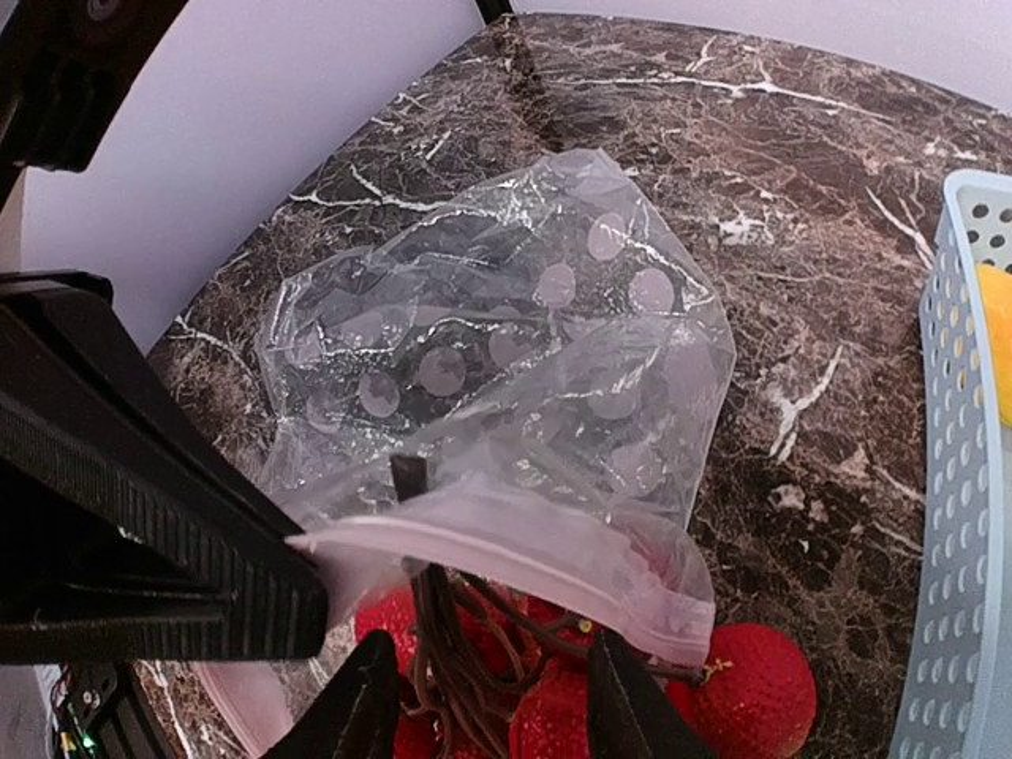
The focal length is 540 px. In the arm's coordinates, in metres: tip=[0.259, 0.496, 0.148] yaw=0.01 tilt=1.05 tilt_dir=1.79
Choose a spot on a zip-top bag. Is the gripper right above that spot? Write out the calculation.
Zip-top bag: at (506, 317)
Where the gripper would land: (601, 668)
Error right in the picture ≈ -0.038 m
Error up in the picture ≈ 0.190 m
Picture right, in the arm's axes = (cos(yaw), sin(yaw)) = (cos(0.01), sin(0.01)) = (1.000, 0.010)
Picture up, in the arm's axes = (-sin(yaw), cos(yaw)) = (-0.010, 1.000)
Move = error right × picture right + error up × picture up = -0.038 × (1.000, 0.010) + 0.190 × (-0.010, 1.000) = (-0.040, 0.190) m
Target = tip + move = (0.259, 0.496) + (-0.040, 0.190) = (0.219, 0.686) m
Distance to move = √((-0.040)² + 0.190²) = 0.194 m
Lined up (within 0.02 m)? 0.194 ≥ 0.02, so no
